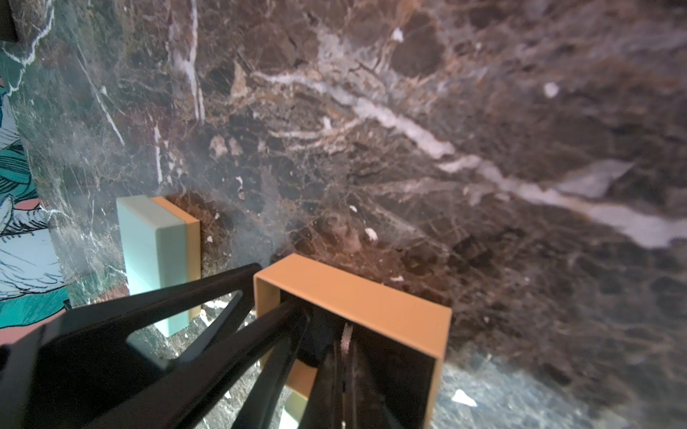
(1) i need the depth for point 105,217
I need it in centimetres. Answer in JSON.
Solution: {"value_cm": 25.7}
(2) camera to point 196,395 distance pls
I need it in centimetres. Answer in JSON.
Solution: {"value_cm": 6.8}
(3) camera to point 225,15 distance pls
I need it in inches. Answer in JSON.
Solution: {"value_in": 4.5}
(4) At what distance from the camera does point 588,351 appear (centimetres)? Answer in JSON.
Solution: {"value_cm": 7.2}
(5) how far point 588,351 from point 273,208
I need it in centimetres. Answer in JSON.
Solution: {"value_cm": 12.8}
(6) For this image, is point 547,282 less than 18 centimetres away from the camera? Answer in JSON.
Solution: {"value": true}
